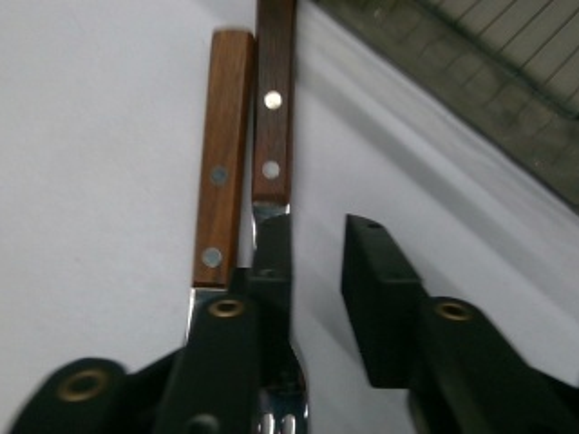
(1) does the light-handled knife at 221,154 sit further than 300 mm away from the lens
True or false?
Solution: false
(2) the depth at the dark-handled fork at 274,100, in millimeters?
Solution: 139 mm
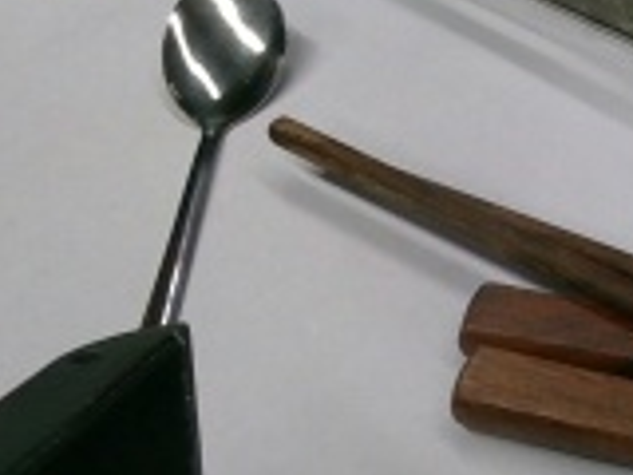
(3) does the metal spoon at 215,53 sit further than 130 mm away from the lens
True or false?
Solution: true
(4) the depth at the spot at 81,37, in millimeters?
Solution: 309 mm
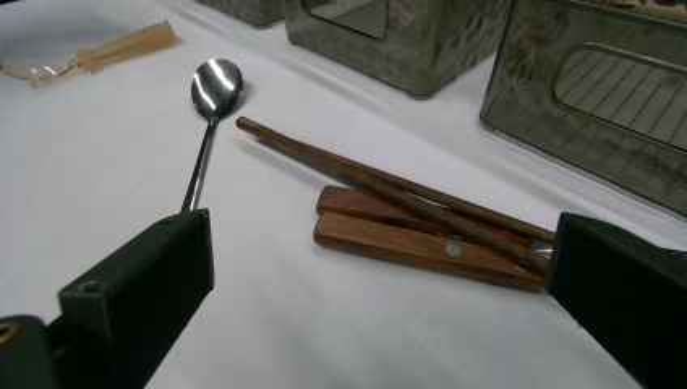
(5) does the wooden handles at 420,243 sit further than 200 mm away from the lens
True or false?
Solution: false
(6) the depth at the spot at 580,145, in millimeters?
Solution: 177 mm
